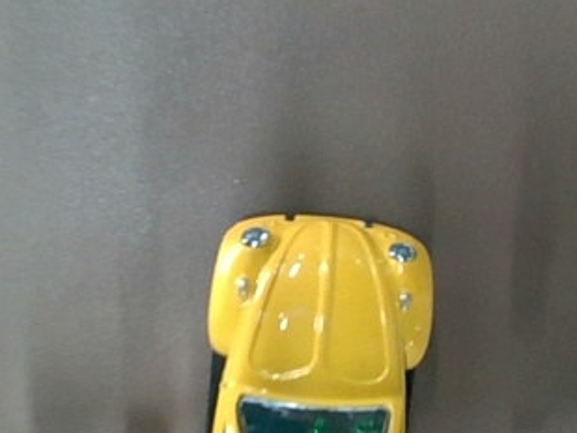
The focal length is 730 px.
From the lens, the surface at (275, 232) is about 0.15 m away.
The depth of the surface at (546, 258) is 0.17 m.
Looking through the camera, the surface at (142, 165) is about 0.17 m away.
